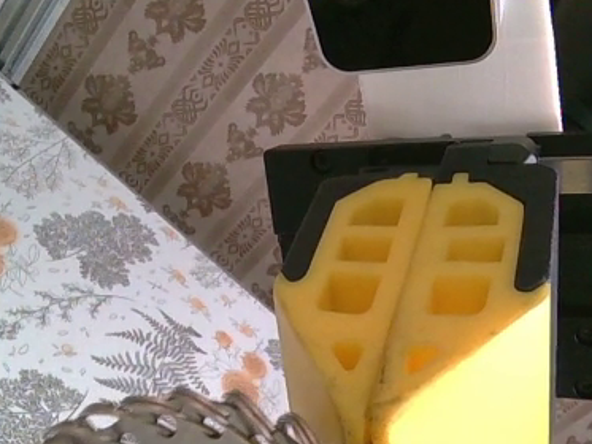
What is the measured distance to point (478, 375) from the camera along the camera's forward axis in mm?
92

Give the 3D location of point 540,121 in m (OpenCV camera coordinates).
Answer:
(0.061, -0.025, 0.151)

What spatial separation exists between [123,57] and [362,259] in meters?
0.651

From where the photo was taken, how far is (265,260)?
29.70 inches

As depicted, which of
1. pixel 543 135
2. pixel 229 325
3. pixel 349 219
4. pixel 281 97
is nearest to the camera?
pixel 349 219

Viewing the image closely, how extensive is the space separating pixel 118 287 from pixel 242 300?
14.8 centimetres

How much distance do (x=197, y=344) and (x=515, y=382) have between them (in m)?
0.500

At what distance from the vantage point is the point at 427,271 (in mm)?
109

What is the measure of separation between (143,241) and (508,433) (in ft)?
1.843

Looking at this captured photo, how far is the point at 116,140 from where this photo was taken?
0.749 m

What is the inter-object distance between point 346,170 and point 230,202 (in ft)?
1.926

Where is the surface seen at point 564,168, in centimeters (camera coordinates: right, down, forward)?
(6.6, -1.3, 14.7)

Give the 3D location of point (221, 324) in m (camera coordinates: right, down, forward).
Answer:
(-0.073, 0.101, 0.615)

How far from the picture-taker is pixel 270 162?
0.166 meters

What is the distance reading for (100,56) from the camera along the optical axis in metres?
0.719

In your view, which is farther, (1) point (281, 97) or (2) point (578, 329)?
(1) point (281, 97)

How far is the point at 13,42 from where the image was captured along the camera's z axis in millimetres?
717

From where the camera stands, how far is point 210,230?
0.758 m

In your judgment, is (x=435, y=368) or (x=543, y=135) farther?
(x=543, y=135)

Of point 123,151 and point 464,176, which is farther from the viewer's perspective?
point 123,151

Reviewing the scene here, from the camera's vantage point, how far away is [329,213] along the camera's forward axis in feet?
0.434

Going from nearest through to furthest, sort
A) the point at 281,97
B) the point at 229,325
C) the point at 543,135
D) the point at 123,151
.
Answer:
1. the point at 543,135
2. the point at 229,325
3. the point at 281,97
4. the point at 123,151

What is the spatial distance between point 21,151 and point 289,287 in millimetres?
557
